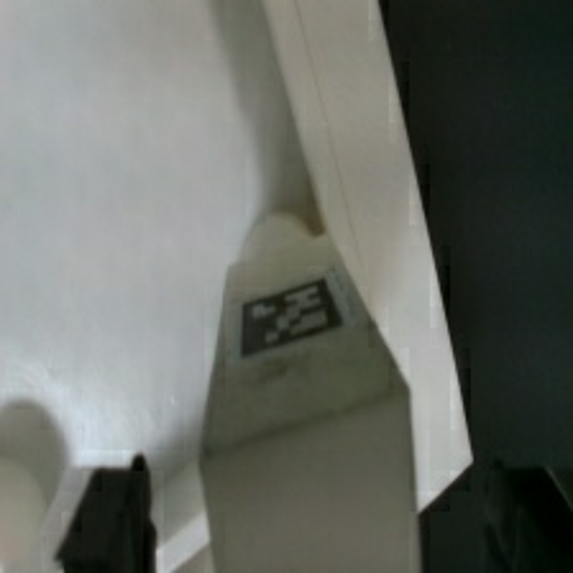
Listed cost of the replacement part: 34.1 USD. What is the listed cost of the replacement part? 34.1 USD
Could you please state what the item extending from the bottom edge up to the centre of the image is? It is a pale, block-like part with a tapering end and a printed marker on it.
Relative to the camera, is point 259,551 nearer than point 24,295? Yes
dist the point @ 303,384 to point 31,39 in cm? ~11.5 centimeters
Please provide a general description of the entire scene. The photograph is a close, slightly blurred view of a pale, block-like object with a tapering end, set against a light surface with a whitish edge. A black-and-white square-patterned marker is attached to the object. The right side of the view is very dark, and dark gripper parts appear near the bottom corners.
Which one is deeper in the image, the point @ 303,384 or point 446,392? Point 446,392
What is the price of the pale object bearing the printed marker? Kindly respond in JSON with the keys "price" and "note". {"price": null, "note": "The price cannot be determined from the photograph."}
